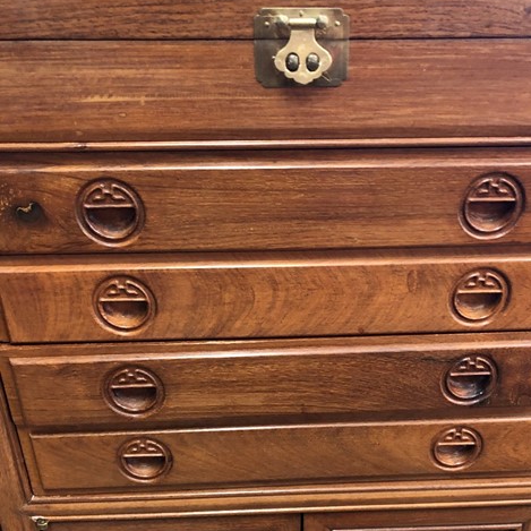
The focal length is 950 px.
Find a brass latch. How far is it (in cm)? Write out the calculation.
Pixel: (301, 46)
Edge pixels: (255, 46), (348, 46)
Span in the image = 348 − 255 = 93 px
Actual span ≈ 6.6 cm
Depth = focal length × actual span / span in the image = 950 × 6.6 / 93 = 67.4 cm
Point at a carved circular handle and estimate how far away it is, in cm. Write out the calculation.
Pixel: (110, 212)
Edge pixels: (82, 189), (137, 233)
Span in the image = √((137 − 82)² + (233 − 189)²) = 70 px
Actual span ≈ 5.4 cm
Depth = focal length × actual span / span in the image = 950 × 5.4 / 70 = 73.3 cm
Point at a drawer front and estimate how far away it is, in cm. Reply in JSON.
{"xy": [290, 376], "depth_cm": 77.7}
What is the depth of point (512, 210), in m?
0.739
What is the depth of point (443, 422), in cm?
80.9
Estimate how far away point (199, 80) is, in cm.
68.5
